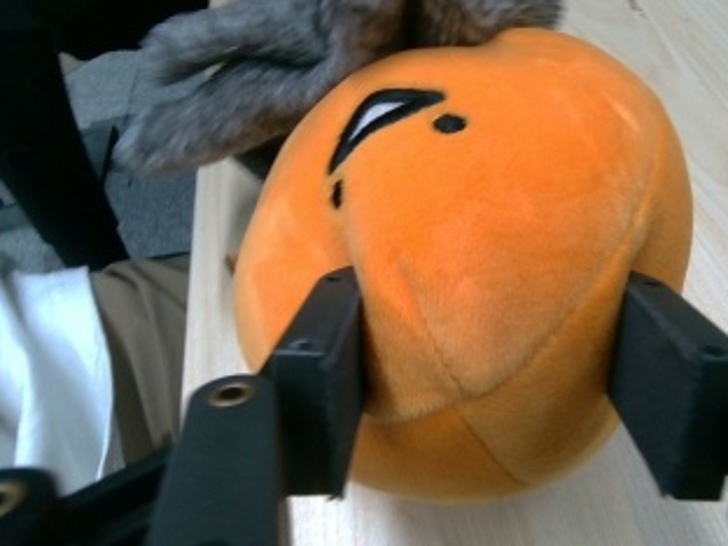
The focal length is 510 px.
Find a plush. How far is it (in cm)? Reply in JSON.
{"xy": [479, 176], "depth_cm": 8.7}
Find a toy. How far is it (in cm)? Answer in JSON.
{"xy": [290, 38], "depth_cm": 14.1}
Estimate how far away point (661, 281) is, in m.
0.099
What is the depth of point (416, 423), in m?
0.085
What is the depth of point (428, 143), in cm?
9.1
